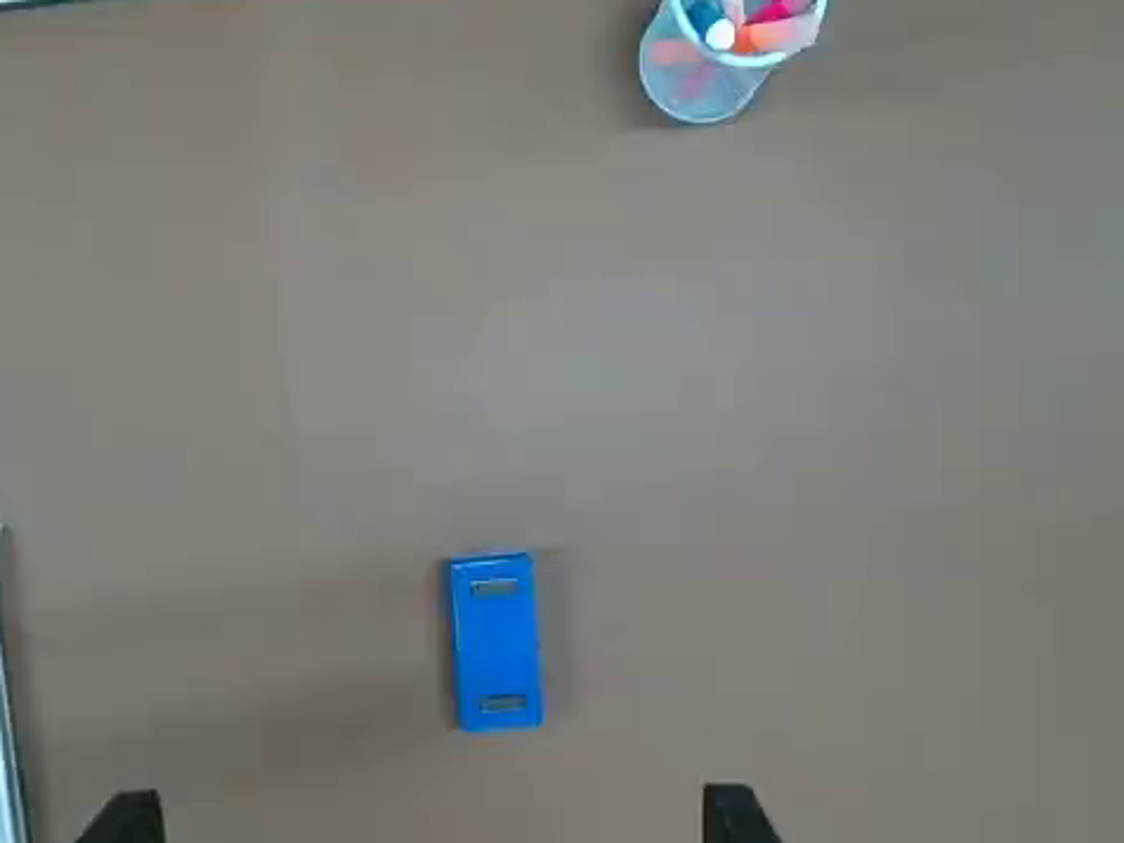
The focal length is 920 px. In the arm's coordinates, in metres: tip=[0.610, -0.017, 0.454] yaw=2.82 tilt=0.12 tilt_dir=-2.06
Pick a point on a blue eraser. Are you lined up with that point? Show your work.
Blue eraser: at (492, 586)
Spot straight below the gripper: (466, 565)
Gap right in the image: about 0.016 m
Gap up in the image: about -0.013 m
Image right, in the arm's axes = (cos(yaw), sin(yaw)) = (cos(2.82), sin(2.82)) = (-0.949, 0.316)
Image up, in the arm's axes = (-sin(yaw), cos(yaw)) = (-0.316, -0.949)
Move = gap right * image right + gap up * image up = 0.016 * (-0.949, 0.316) + (-0.013) * (-0.316, -0.949) = (-0.011, 0.017) m
Target = tip + move = (0.610, -0.017) + (-0.011, 0.017) = (0.599, 0.000) m
Length of the move = sqrt((-0.011)^2 + 0.017^2) = 0.02025 m
Lined up (within 0.02 m)? 0.02025 >= 0.02, so no
